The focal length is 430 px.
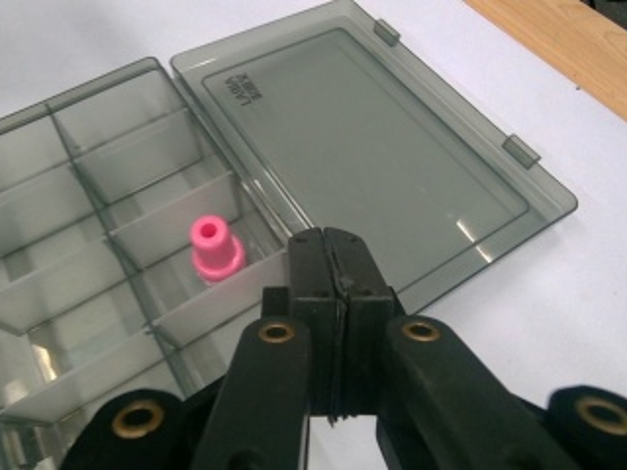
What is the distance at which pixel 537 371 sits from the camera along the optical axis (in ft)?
0.659

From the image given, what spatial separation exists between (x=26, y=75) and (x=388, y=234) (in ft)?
0.894

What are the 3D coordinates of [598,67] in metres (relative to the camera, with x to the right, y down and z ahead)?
(0.205, -0.121, 0.319)

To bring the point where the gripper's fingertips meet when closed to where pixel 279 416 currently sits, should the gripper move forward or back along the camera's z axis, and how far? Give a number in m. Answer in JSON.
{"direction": "back", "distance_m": 0.061}

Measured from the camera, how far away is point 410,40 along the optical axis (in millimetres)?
303

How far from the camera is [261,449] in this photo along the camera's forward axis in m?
0.047

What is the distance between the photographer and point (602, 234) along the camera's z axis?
0.234 m

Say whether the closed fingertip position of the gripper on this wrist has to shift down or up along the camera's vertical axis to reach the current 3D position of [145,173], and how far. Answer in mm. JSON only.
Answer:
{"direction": "up", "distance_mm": 41}

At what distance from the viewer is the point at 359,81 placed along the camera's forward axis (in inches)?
11.20

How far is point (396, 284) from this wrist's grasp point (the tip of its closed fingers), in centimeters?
11.5

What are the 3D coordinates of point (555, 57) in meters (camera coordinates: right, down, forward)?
(0.177, -0.130, 0.323)

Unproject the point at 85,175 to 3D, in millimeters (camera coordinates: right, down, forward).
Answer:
(-116, -30, 208)

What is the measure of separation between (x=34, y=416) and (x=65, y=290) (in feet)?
0.182

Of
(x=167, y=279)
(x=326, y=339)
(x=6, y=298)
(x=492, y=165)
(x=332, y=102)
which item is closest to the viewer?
(x=326, y=339)

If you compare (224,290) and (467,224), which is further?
(467,224)

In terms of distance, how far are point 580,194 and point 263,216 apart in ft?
0.592

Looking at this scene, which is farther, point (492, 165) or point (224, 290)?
point (492, 165)

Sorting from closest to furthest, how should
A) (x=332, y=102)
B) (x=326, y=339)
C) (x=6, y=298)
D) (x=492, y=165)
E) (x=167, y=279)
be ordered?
(x=326, y=339), (x=6, y=298), (x=167, y=279), (x=492, y=165), (x=332, y=102)

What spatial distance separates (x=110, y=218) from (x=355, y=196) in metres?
0.138

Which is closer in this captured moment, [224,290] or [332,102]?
[224,290]

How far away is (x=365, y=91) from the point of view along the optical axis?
28.0 cm

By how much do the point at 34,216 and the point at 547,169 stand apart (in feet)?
0.930

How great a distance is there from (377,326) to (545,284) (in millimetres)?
178

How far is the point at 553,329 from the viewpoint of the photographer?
0.210 m

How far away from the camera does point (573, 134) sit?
0.265 m

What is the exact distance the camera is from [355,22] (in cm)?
31.3

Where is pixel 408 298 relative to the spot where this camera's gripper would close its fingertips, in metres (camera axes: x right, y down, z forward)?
(0.046, 0.025, 0.103)
